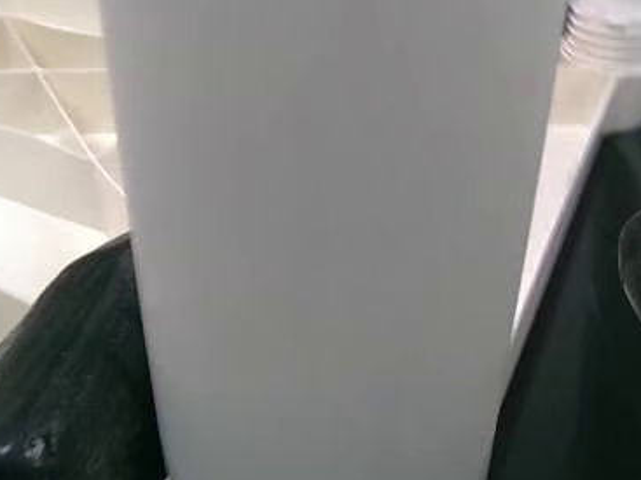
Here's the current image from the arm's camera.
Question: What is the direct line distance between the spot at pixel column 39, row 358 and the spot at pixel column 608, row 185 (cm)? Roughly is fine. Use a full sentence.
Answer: The 3D distance between the spot at pixel column 39, row 358 and the spot at pixel column 608, row 185 comes to 23 centimeters.

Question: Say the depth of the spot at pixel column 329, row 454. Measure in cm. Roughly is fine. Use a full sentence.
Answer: The spot at pixel column 329, row 454 lies at roughly 6 centimeters from the camera.

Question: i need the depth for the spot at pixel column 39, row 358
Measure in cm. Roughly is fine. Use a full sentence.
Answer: The camera depth at the spot at pixel column 39, row 358 is 6 centimeters.

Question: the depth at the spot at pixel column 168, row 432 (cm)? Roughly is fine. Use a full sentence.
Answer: The camera sees the spot at pixel column 168, row 432 at a depth of 7 centimeters.

